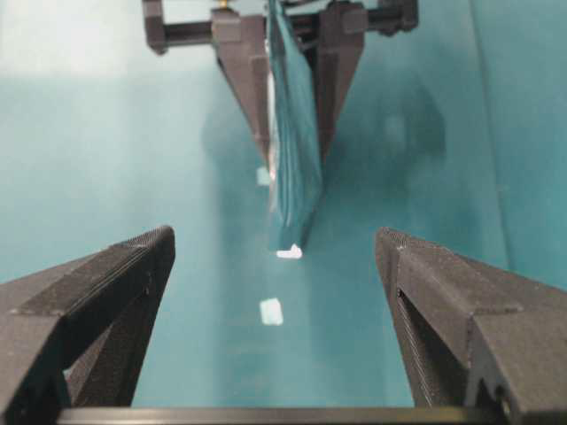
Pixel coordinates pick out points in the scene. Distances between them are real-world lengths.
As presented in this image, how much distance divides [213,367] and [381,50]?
9.78 inches

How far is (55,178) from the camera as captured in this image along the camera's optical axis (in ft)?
1.264

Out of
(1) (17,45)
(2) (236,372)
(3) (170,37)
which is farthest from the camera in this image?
(1) (17,45)

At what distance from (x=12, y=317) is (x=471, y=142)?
0.362 m

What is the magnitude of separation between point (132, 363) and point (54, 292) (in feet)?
0.120

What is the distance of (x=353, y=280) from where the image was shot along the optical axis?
14.77 inches

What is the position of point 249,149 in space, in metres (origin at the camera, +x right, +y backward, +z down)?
(-0.021, -0.394, -0.049)

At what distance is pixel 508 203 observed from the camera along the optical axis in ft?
1.281

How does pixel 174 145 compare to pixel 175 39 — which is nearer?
pixel 175 39

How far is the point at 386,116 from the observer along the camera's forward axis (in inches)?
15.85

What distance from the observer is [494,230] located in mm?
386

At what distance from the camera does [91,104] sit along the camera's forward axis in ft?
1.306

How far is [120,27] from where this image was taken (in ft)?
1.351

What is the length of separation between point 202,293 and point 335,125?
136mm

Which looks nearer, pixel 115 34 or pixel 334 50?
pixel 334 50

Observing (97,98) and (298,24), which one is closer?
(298,24)

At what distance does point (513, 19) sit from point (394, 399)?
28.6cm

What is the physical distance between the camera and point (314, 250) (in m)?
0.379

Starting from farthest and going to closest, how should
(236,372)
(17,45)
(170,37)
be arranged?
1. (17,45)
2. (236,372)
3. (170,37)

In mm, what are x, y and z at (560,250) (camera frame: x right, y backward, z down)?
(187, -384, 19)

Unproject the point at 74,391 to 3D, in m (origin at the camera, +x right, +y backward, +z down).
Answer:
(-0.041, -0.114, 0.034)

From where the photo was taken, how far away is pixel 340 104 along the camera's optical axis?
1.092 feet

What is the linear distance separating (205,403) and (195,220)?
116mm
